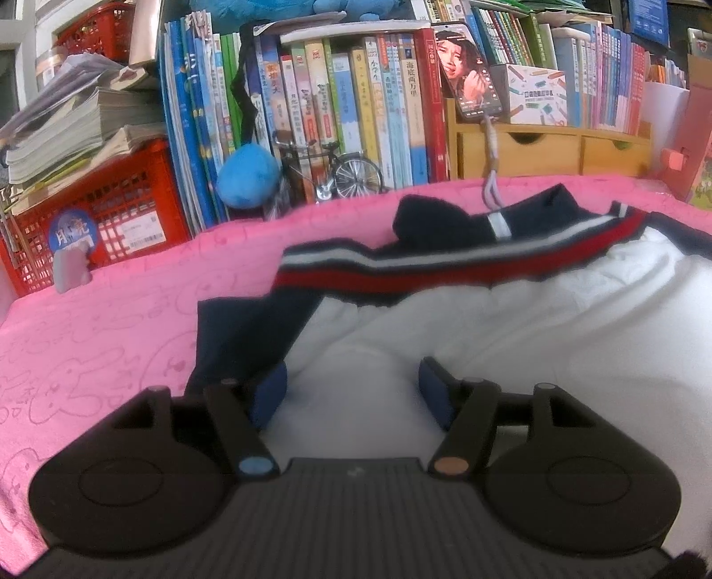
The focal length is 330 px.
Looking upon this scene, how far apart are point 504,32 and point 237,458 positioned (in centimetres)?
60.7

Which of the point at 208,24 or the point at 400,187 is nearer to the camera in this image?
the point at 208,24

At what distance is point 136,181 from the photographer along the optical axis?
321 millimetres

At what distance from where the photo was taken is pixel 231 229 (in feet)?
1.229

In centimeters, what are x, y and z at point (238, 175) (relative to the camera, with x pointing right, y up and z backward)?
(-12.7, 12.2, -32.9)

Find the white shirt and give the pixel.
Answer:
(512,339)

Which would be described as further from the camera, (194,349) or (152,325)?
(152,325)

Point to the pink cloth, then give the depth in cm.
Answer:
(111, 312), 26.0 cm

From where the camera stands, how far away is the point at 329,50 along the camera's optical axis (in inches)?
13.55

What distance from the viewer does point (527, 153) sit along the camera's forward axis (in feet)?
1.348

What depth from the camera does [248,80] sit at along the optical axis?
1.085ft

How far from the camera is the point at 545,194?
10.59 inches

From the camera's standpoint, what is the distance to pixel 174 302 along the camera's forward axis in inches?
10.22

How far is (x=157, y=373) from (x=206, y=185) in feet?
0.866

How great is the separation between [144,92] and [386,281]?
0.390 meters

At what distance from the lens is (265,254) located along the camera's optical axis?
313 mm

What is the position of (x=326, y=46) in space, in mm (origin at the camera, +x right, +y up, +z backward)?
(-37, 308, -340)

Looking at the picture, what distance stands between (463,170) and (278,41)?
0.298 m

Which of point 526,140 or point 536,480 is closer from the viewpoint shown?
point 536,480
